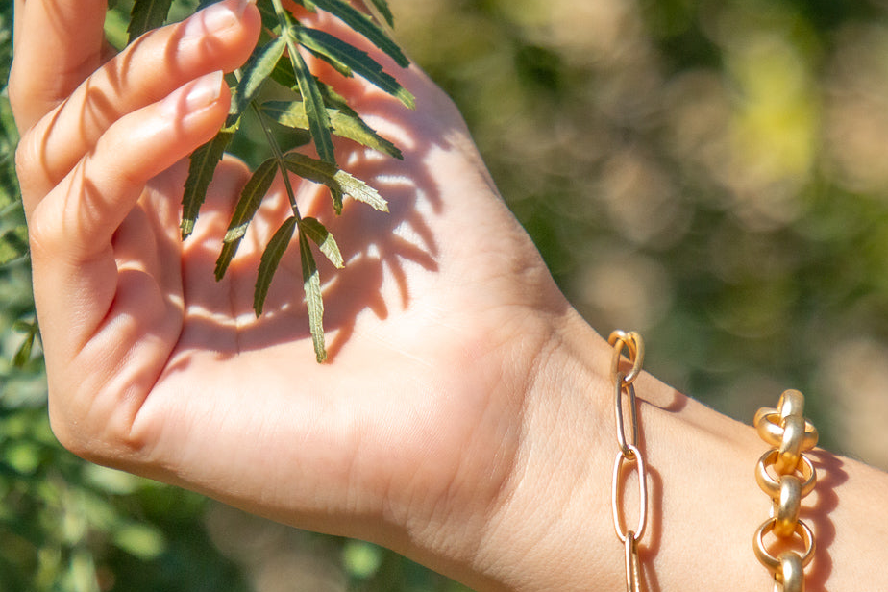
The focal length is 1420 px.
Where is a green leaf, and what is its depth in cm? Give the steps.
Location: (336, 124)
Opposite edges: (261, 105), (400, 148)
Size in the image = √((400 - 261)² + (148 - 105)²) = 145 px
Actual size ≈ 2.3 cm
Depth = focal length × actual size / size in the image = 1420 × 2.3 / 145 = 22.5 cm
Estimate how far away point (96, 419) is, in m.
0.255
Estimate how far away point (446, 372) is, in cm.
26.4
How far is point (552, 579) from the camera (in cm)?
26.8
